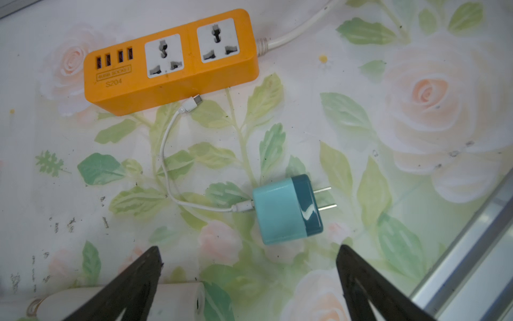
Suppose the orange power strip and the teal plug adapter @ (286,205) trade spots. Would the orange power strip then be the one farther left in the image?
No
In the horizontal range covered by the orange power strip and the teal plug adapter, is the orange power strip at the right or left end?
Left
